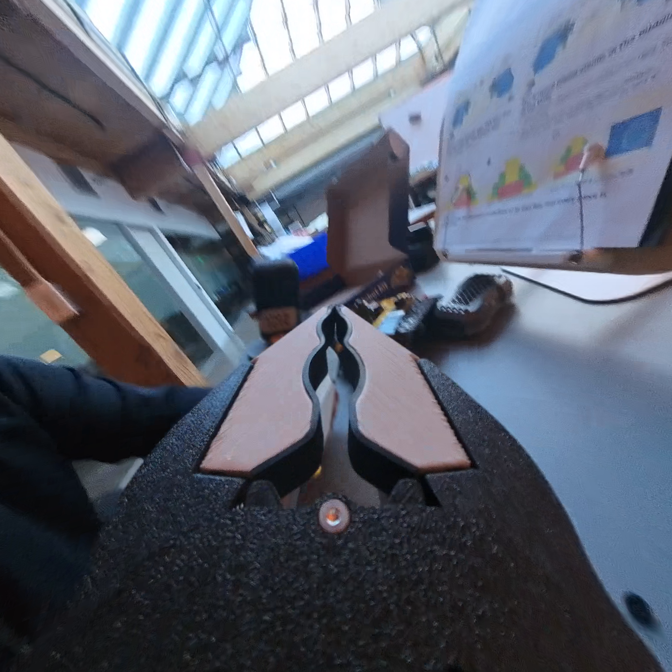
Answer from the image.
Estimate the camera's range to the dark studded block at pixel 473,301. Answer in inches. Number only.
13.4
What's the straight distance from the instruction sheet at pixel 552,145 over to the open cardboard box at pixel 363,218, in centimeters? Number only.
51.3
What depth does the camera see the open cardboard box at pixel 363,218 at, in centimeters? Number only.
74.4
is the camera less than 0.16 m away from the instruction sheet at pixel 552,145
No
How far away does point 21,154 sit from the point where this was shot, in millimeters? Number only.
2948
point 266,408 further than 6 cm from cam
Yes
